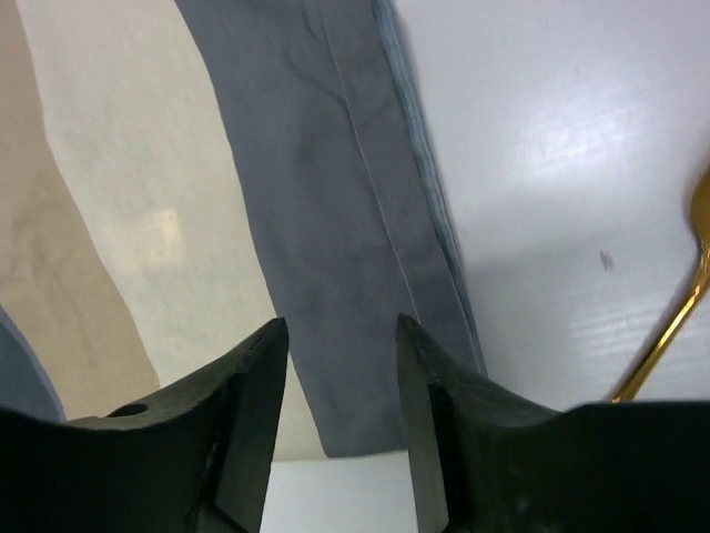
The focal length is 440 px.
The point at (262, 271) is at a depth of 23.4 cm.
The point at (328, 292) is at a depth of 22.3 cm.
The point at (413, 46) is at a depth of 19.4 cm.
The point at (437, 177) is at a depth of 19.9 cm.
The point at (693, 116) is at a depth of 16.3 cm.
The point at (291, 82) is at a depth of 21.3 cm.
